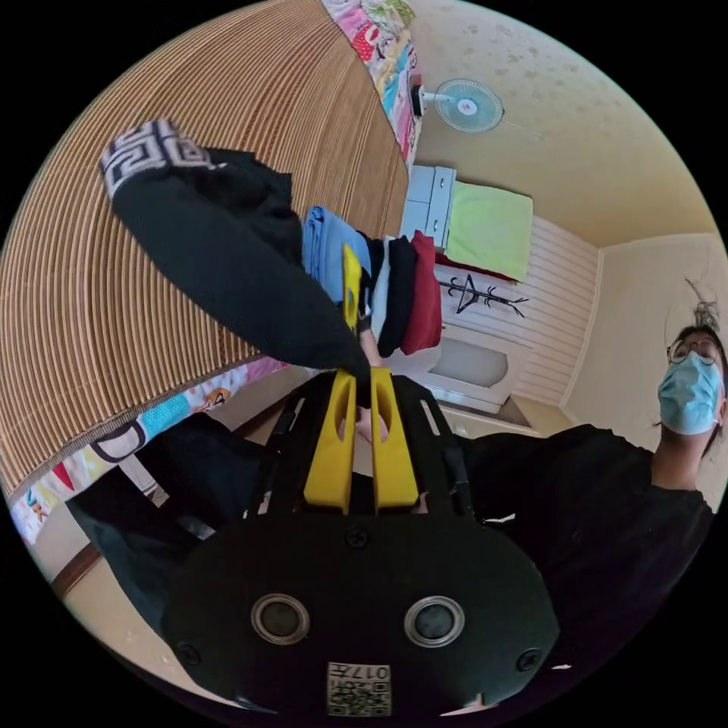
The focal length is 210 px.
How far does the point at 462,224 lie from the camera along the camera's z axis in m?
1.706

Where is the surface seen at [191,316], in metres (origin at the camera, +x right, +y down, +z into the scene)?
(-0.148, -0.047, 0.139)

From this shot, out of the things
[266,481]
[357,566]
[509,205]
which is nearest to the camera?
[357,566]

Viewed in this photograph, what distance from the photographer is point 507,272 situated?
178.5 cm

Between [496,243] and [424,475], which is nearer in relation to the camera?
[424,475]

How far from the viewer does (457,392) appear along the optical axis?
2513mm

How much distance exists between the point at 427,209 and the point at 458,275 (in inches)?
30.92

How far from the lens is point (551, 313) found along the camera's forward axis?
2.046 meters

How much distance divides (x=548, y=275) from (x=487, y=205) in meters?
1.175

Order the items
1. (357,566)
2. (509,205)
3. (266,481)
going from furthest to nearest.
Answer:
1. (509,205)
2. (266,481)
3. (357,566)

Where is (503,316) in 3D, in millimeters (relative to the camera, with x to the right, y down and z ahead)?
(1574, -654, 2145)

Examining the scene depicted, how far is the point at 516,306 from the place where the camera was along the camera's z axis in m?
2.090

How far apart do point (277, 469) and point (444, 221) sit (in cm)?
223.3

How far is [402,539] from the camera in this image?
45mm

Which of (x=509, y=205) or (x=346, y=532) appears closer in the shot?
(x=346, y=532)

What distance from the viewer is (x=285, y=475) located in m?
0.066

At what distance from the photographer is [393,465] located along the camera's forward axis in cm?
7.2

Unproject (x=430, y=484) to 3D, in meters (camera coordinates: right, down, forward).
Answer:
(0.021, 0.038, 0.065)

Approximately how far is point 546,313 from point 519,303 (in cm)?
44.1

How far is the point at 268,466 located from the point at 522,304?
2861 mm

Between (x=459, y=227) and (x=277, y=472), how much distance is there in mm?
2412

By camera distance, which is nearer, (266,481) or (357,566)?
(357,566)

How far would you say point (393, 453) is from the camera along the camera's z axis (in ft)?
0.249
